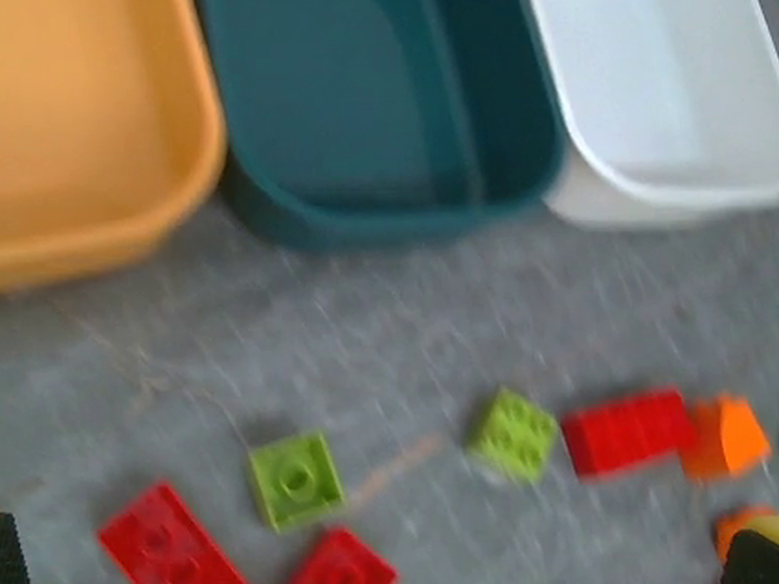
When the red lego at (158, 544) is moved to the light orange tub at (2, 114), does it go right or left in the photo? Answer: Left.
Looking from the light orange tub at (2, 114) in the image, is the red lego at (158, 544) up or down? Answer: Down.
